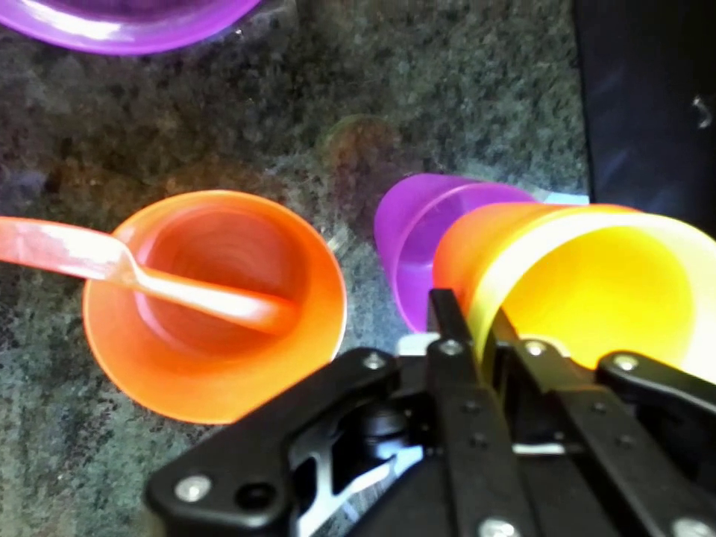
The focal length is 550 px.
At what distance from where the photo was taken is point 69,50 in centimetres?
25.2

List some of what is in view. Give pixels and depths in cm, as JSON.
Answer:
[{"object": "lime green cup", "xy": [625, 279], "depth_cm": 18.7}]

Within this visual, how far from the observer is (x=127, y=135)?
0.268 meters

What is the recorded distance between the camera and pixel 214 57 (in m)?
0.264

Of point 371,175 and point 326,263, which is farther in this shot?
point 371,175

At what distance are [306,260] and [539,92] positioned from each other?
0.157 meters

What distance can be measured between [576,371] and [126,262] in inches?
7.63

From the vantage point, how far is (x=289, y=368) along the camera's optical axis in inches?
11.55

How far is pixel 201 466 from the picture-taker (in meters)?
0.089

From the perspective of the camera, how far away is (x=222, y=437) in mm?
96

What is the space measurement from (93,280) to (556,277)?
0.639 ft

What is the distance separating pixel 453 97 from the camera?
291 mm

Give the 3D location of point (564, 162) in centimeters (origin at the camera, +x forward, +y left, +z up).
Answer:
(31.6, -12.0, 6.1)

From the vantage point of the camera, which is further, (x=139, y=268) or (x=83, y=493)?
(x=83, y=493)

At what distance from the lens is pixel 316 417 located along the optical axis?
0.332 feet

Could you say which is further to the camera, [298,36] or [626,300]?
[298,36]

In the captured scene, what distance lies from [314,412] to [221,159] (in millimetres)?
205

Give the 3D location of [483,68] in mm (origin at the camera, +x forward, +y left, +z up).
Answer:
(290, -66, 106)
